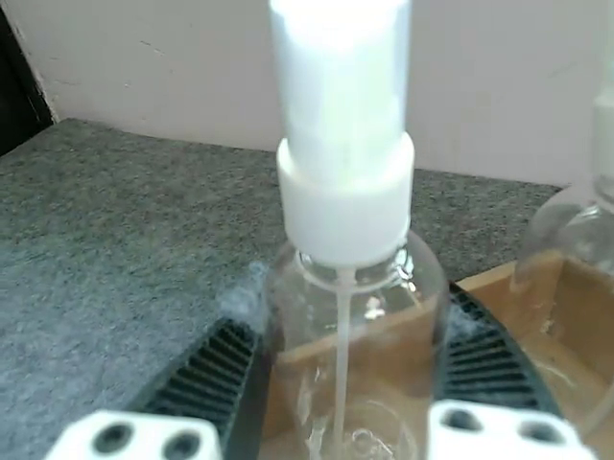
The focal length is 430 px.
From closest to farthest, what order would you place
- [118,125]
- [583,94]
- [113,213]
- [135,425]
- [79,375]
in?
[135,425] < [79,375] < [583,94] < [113,213] < [118,125]

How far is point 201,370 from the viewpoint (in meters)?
0.091

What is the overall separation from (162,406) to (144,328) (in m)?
0.145

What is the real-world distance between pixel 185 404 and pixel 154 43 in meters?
0.307

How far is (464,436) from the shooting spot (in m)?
0.068

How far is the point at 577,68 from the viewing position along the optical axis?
0.229 m

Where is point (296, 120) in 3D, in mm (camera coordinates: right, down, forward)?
(-1, -16, 62)

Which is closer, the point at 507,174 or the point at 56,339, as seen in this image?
the point at 56,339

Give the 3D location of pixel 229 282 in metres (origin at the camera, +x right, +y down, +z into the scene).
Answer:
(-0.041, 0.029, 0.233)

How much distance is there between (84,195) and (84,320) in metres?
0.126

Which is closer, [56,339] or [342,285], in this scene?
[342,285]

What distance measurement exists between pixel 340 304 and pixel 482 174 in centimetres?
23.3

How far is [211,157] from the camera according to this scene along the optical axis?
0.342 meters

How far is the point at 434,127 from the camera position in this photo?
10.99 inches

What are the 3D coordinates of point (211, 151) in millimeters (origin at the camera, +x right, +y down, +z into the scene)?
(-76, -62, 349)

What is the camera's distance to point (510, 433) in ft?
0.220

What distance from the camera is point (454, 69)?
0.253 metres

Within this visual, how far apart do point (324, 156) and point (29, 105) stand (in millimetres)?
450

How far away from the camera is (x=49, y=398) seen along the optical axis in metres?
0.189

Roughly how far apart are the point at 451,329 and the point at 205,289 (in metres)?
0.160

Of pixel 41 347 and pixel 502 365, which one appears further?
pixel 41 347

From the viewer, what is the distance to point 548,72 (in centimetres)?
23.6

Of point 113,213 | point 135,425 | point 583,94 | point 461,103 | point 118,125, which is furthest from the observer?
point 118,125
